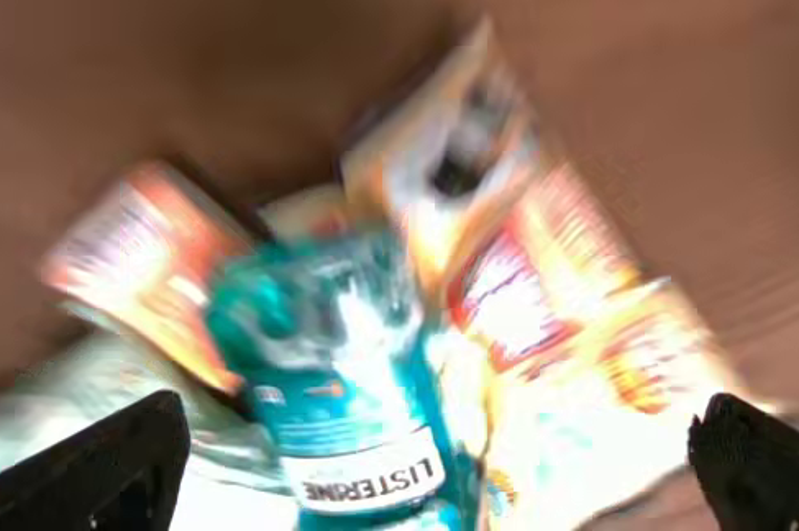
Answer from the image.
Suppose the frame gets spun around a half turn. Would the teal pack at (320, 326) then be to the right or left of the packet at (133, 259)? Format: JSON

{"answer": "left"}

If the teal pack and the packet at (133, 259) are sorted by x with reverse=True, which ends up last, the packet at (133, 259) or the teal pack? Format: JSON

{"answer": "the packet"}

